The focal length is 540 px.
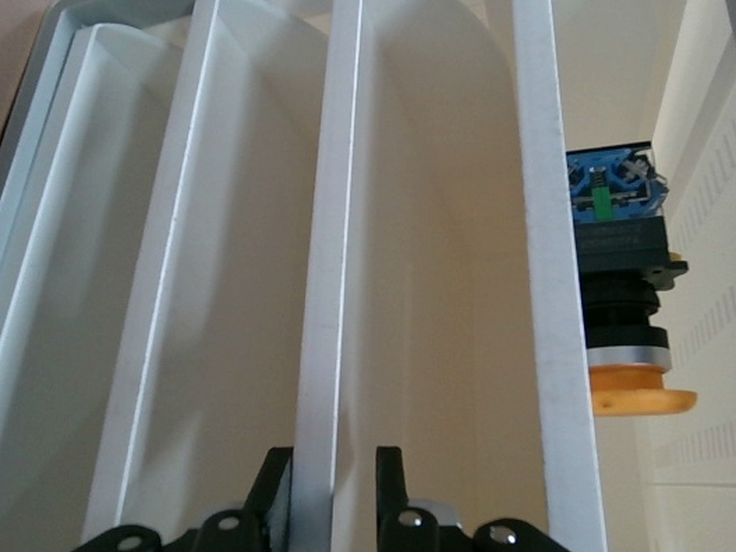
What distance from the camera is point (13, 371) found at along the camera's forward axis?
0.612ft

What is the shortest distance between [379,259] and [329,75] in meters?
0.067

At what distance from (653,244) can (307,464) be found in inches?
4.37

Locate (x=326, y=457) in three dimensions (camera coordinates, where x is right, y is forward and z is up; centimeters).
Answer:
(-1.1, 14.3, -4.8)

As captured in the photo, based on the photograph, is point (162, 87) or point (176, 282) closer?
point (176, 282)

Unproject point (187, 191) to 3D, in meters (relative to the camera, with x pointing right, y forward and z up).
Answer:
(-0.064, 0.190, 0.030)

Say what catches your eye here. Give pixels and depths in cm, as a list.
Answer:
- orange-capped button [625,297]: 14.8 cm
- second-from-top drawer [338,213]: 16.7 cm

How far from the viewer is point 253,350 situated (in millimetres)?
225

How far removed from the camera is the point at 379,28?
0.726 ft

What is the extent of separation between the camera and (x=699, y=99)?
0.764 feet

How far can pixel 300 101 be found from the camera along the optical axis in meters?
0.261

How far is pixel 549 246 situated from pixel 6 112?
0.739 ft

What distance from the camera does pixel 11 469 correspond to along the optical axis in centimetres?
18.3

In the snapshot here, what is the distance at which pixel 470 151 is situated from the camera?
30.0 cm

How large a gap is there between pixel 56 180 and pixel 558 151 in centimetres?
18.1

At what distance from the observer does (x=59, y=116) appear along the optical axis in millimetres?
212

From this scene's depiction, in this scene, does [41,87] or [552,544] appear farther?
[41,87]

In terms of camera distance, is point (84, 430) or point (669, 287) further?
point (84, 430)
